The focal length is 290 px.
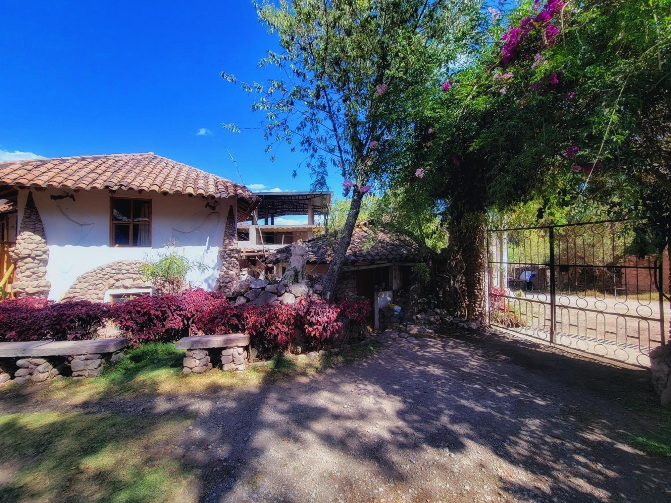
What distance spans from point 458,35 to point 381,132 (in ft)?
6.88

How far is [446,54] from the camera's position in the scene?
17.4ft

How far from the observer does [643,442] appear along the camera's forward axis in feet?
9.39

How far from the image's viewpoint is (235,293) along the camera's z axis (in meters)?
6.16

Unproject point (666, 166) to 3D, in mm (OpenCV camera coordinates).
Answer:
(4010, -1030, 3479)

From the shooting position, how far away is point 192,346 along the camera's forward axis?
15.1 ft

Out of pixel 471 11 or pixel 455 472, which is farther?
pixel 471 11

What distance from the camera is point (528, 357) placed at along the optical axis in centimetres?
548

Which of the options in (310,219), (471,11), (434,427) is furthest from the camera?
(310,219)

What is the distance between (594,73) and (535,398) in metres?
4.07

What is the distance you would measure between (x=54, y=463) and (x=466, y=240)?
8405 millimetres

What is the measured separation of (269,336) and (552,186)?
537 cm

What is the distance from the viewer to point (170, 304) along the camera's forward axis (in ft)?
18.5

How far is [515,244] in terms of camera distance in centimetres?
783

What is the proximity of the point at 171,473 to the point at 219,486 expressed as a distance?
49cm

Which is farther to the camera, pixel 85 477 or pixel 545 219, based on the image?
pixel 545 219

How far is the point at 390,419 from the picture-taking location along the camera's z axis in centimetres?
340

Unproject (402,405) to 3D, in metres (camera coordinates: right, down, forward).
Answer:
(0.87, 2.00, 3.72)

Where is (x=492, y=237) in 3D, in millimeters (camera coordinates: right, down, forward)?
(4350, -387, 7980)

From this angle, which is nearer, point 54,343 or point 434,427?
point 434,427

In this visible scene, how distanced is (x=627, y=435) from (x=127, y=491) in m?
4.76

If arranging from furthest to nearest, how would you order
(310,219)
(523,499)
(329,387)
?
1. (310,219)
2. (329,387)
3. (523,499)

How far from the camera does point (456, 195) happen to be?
711 centimetres
